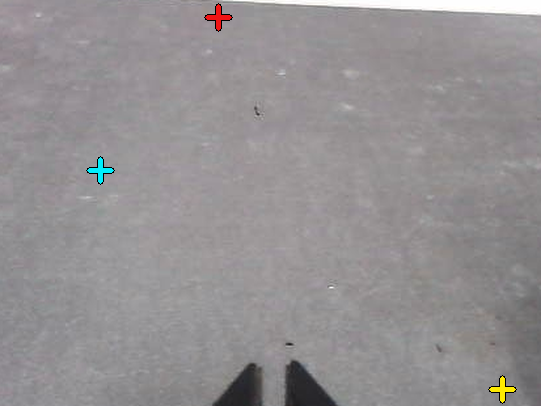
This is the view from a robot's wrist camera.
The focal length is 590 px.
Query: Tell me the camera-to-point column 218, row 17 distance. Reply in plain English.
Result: I'd estimate 66.5 centimeters.
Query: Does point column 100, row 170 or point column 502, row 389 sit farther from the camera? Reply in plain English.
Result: Probably point column 100, row 170.
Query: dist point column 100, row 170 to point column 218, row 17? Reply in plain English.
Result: Estimated: 33.0 centimeters.
